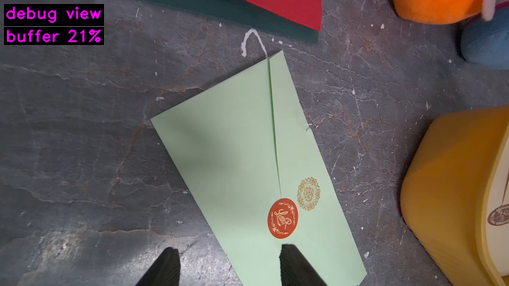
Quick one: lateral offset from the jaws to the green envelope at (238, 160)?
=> right 7 mm
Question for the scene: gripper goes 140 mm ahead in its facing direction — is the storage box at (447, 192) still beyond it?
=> no
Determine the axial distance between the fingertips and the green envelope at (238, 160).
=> 66 mm
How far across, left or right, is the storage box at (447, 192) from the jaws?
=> right 194 mm
